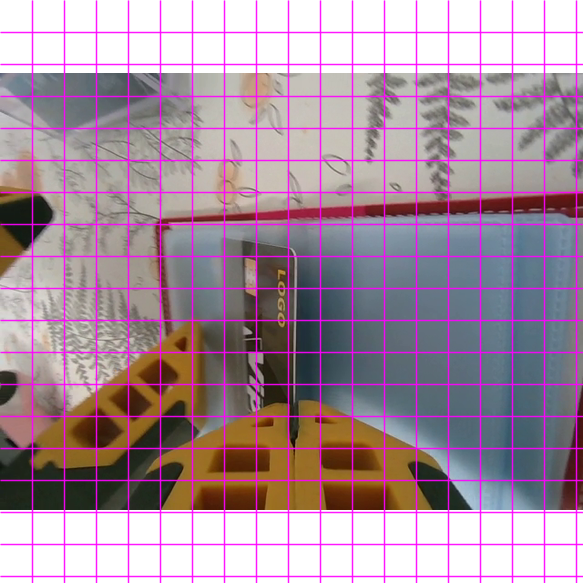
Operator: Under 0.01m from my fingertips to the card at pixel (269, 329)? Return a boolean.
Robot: false
